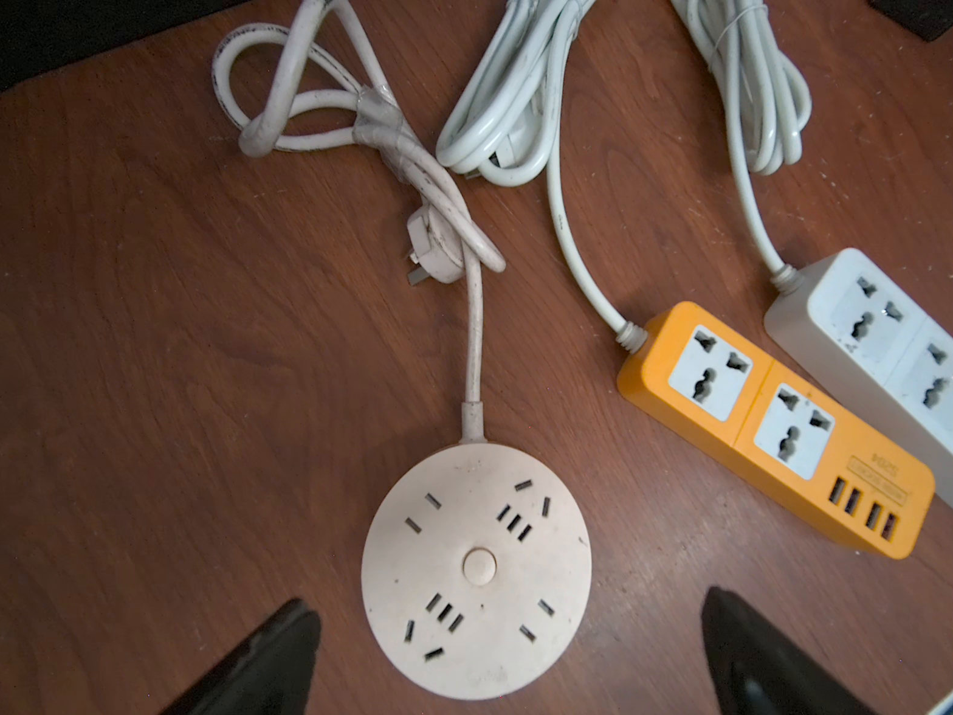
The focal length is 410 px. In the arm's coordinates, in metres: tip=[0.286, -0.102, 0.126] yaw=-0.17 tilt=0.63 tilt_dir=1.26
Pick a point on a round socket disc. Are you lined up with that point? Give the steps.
Round socket disc: pixel (477, 569)
Spot straight below the gripper: (497, 526)
Gap right in the image ~ -0.009 m
Gap up in the image ~ -0.016 m
Image right, in the arm's axes = (cos(yaw), sin(yaw)) = (cos(-0.17), sin(-0.17)) = (0.986, -0.169)
Image up, in the arm's axes = (-sin(yaw), cos(yaw)) = (0.169, 0.986)
Move = gap right * image right + gap up * image up = -0.009 * (0.986, -0.169) + (-0.016) * (0.169, 0.986) = (-0.012, -0.014) m
Goal = tip + move = (0.286, -0.102) + (-0.012, -0.014) = (0.274, -0.116) m
Distance to move = sqrt((-0.012)**2 + (-0.014)**2) = 0.018 m
Lined up (within 0.02 m)? 0.018 < 0.02, so yes
